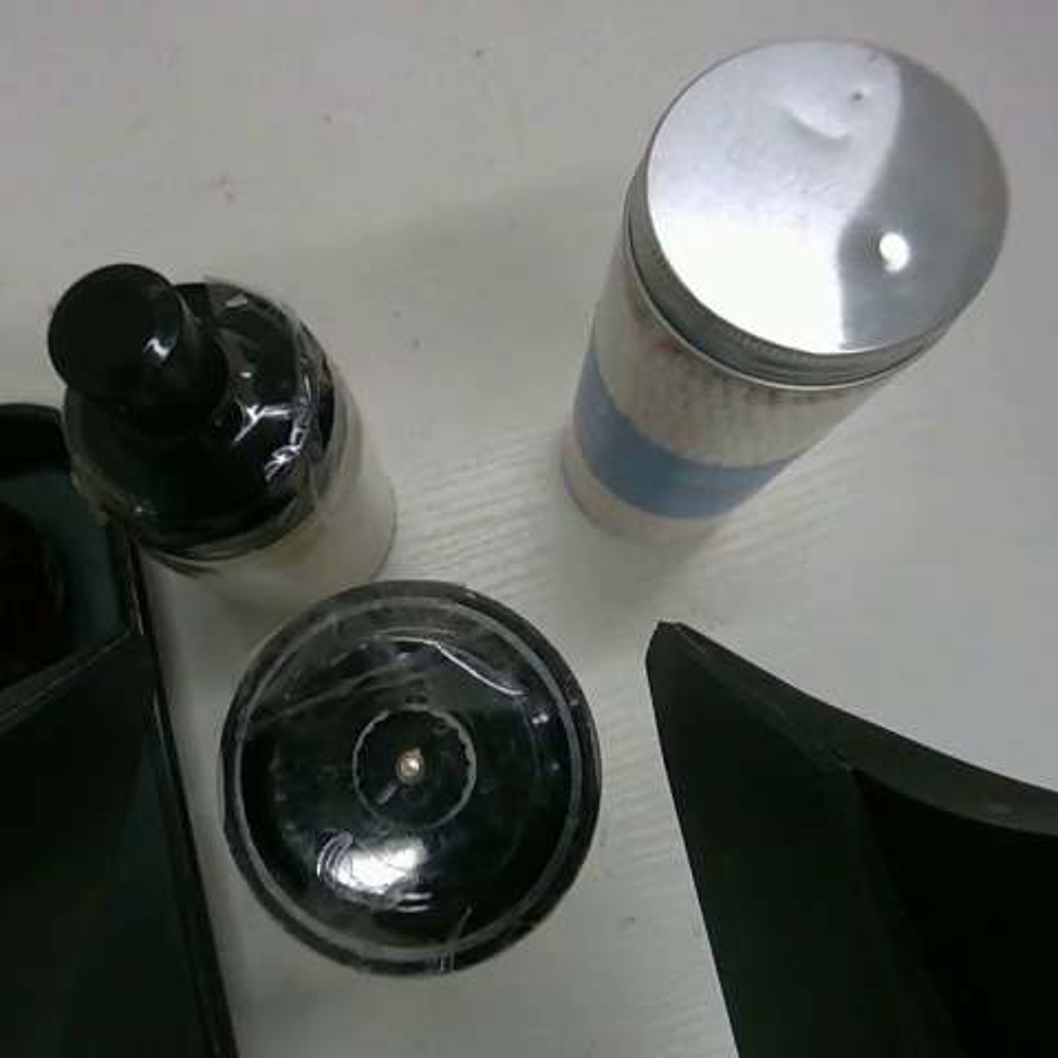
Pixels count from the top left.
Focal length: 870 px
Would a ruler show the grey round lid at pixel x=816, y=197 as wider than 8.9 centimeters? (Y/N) N
